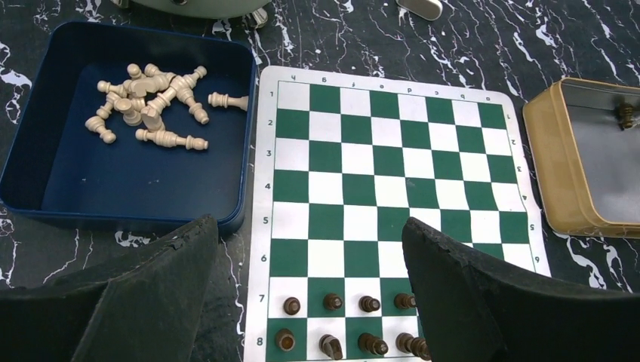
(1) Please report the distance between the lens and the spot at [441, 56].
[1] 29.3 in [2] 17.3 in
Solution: [2]
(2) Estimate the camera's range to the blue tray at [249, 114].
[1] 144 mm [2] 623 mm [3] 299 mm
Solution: [3]
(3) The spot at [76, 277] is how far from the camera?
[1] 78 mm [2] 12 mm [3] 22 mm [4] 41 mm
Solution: [1]
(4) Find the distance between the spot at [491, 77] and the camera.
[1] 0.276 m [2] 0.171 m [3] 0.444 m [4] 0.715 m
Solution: [3]
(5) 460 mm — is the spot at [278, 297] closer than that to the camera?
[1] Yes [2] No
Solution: [1]
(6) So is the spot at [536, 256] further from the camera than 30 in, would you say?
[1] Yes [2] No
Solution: [2]
